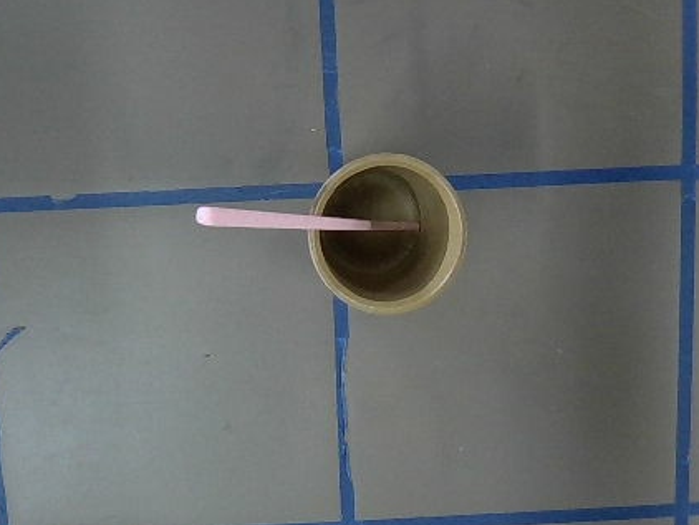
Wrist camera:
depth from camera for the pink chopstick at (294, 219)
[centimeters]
36.7

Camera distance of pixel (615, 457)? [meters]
0.544

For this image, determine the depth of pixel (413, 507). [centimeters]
54.2

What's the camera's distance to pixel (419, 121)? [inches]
20.2

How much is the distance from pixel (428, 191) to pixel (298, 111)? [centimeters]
12.1

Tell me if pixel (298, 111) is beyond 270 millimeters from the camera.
yes

